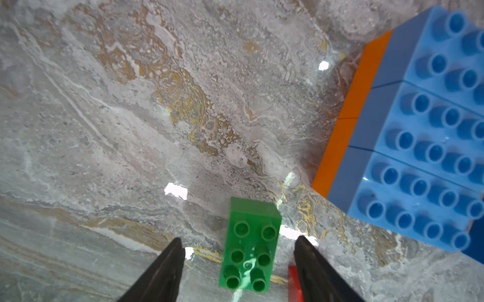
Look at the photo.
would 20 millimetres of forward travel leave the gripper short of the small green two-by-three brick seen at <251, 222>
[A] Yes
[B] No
B
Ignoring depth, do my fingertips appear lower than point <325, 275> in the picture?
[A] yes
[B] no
B
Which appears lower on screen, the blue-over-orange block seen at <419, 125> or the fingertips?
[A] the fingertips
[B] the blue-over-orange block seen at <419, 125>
A
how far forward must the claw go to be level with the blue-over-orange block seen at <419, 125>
12 millimetres
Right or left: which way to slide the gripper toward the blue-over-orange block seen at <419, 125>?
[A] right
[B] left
A
